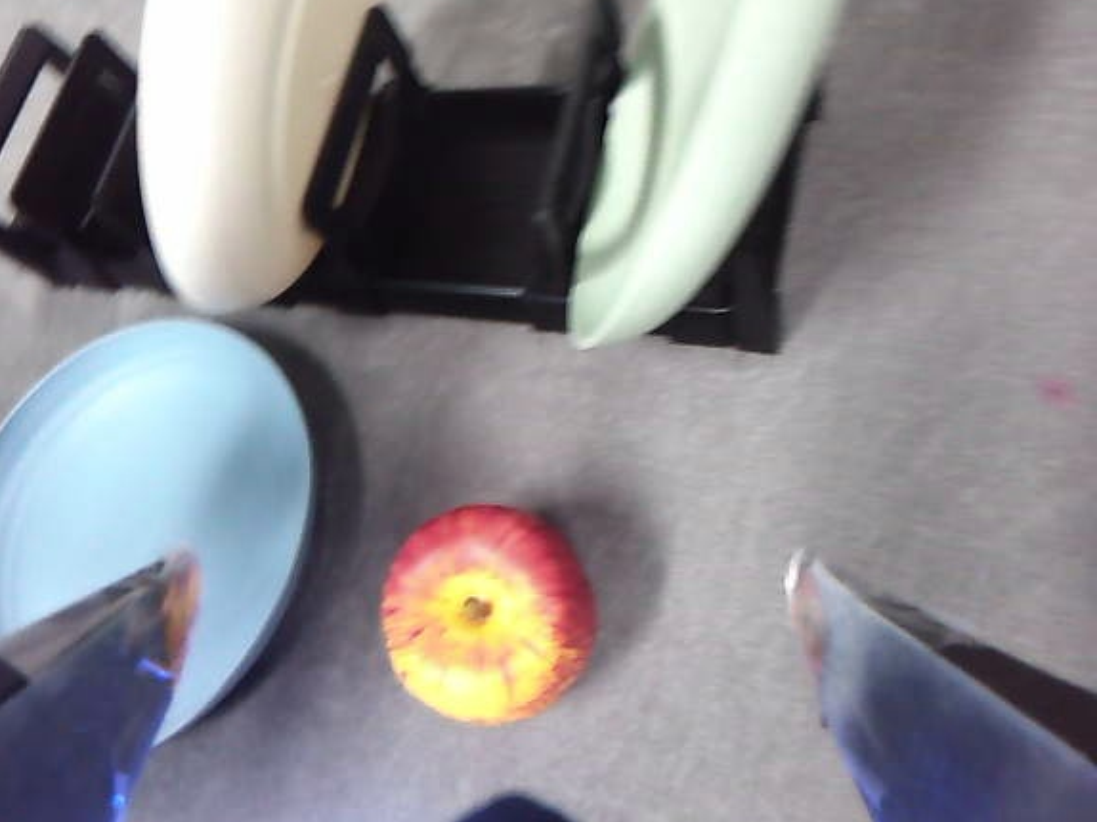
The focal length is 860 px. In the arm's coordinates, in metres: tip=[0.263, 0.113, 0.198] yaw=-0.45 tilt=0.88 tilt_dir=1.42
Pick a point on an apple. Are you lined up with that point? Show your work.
Apple: at (488, 612)
Going straight down, the gripper lands at: (675, 718)
Offset right in the picture ≈ -0.048 m
Offset up in the picture ≈ 0.026 m
Picture right, in the arm's axes = (cos(yaw), sin(yaw)) = (cos(-0.45), sin(-0.45)) = (0.900, -0.435)
Picture up, in the arm's axes = (-sin(yaw), cos(yaw)) = (0.435, 0.900)
Move = offset right × picture right + offset up × picture up = -0.048 × (0.900, -0.435) + 0.026 × (0.435, 0.900) = (-0.032, 0.044) m
Goal = tip + move = (0.263, 0.113) + (-0.032, 0.044) = (0.231, 0.157) m
Length of the move = √((-0.032)² + 0.044²) = 0.054 m
Lined up (within 0.02 m)? 0.054 ≥ 0.02, so no
